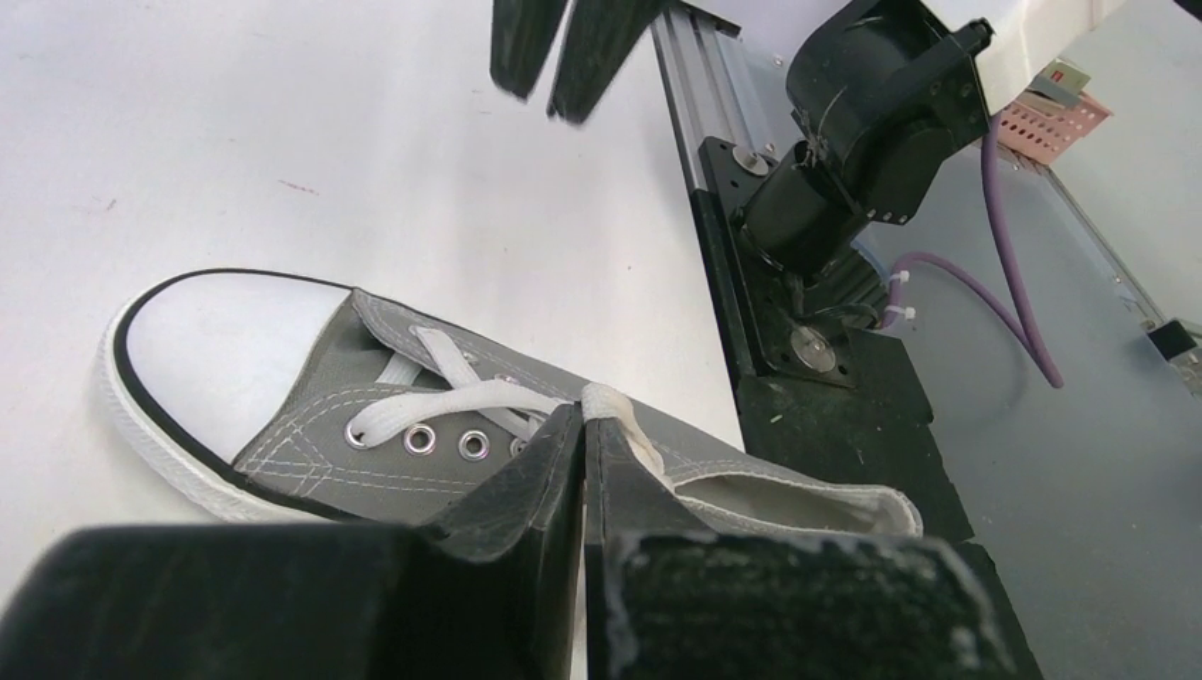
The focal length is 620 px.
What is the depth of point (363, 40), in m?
0.346
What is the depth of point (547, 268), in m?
0.303
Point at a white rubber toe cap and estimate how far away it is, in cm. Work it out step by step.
Pixel: (223, 333)
Endpoints: (170, 416), (257, 273)
Span in pixels = sqrt((257 - 170)^2 + (416 - 273)^2) = 167 px
Physical span ≈ 5.1 cm
Distance from the camera = focal length * physical span / span in pixels = 620 * 5.1 / 167 = 18.9 cm
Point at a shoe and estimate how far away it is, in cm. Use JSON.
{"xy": [311, 403], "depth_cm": 17.0}
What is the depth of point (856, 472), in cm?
30.9
